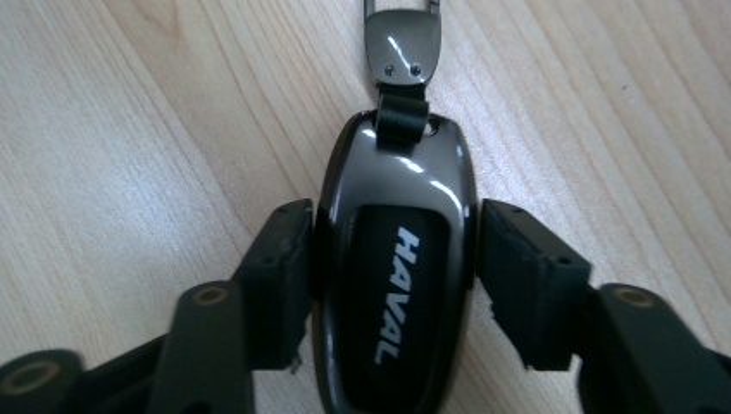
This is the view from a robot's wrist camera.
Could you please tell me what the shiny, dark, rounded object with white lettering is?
It is a car key fob in a glossy dark case.
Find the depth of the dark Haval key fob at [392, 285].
3.1 inches.
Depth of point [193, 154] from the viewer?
4.4 inches.
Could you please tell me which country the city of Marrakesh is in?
Marrakesh is in Morocco.
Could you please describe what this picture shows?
Two black gripper jaws are on either side of a glossy dark Haval key fob with a metal clip, above a light wood-grain surface.
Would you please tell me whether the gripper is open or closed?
The gripper is partly open, with its two jaws on either side of an object.
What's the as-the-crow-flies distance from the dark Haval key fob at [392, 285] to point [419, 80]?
2.1 inches.
